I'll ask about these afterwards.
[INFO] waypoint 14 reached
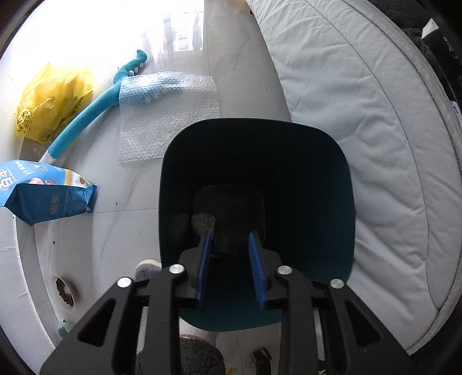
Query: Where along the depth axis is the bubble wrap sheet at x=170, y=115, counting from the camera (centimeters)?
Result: 45.3 centimeters
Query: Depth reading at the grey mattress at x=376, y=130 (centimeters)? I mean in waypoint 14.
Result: 14.0 centimeters
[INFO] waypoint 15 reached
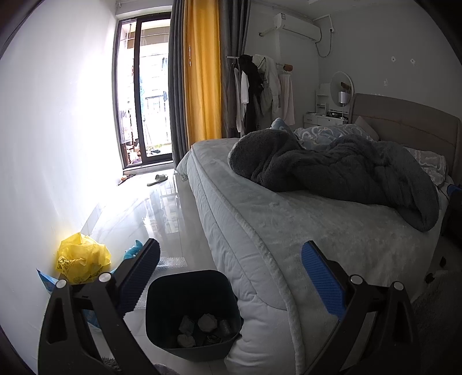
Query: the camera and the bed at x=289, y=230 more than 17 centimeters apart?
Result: yes
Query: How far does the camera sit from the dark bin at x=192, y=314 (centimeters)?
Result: 52.6 centimeters
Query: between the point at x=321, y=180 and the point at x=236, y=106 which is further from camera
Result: the point at x=236, y=106
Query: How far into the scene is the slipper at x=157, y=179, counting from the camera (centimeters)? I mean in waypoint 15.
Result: 181.6 centimeters
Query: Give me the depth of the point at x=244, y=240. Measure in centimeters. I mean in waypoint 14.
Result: 42.0 centimeters
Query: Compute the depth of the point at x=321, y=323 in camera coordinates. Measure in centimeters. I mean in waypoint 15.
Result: 17.0 centimeters
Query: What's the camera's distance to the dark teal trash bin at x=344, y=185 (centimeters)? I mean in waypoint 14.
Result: 19.8 centimeters
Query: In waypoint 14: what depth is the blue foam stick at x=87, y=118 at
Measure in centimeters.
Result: 36.7 centimeters
